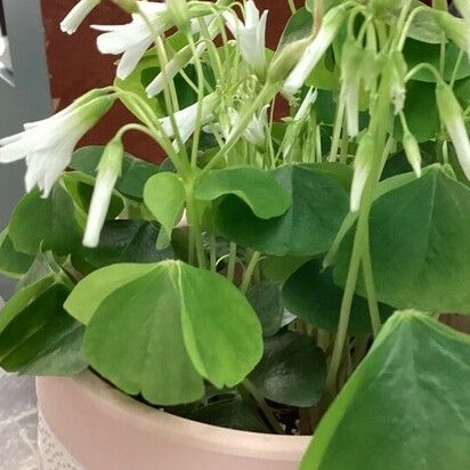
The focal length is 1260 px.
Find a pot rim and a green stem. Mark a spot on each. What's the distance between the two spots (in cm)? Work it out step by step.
Pot rim: pixel (185, 427), depth ≈ 38.1 cm
Green stem: pixel (362, 235), depth ≈ 35.4 cm
Difference in the image plane ≈ 7.9 cm
Depth difference = 38.1 − 35.4 = 2.7 cm
Distance = √(difference in the image plane² + depth difference²) = √(7.9² + 2.7²) = 8.3 cm
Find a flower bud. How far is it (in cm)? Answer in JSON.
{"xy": [103, 191], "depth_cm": 34.5}
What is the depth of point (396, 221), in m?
0.374
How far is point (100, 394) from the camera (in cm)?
39.6
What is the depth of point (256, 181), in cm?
39.0
